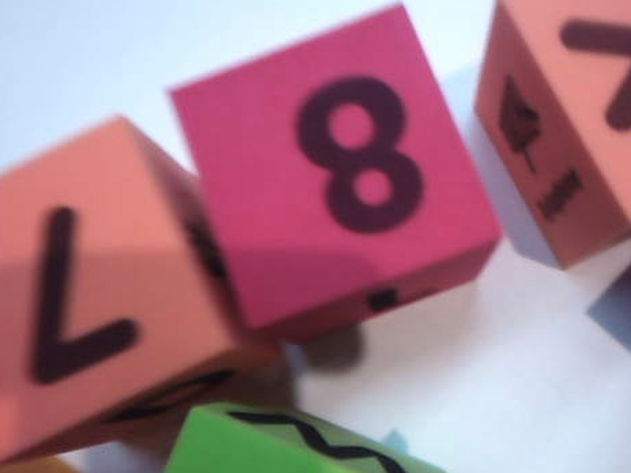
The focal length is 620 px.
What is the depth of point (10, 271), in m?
0.116
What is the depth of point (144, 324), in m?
0.112
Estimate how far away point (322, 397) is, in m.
0.157
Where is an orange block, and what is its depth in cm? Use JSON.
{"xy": [80, 305], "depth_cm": 11.4}
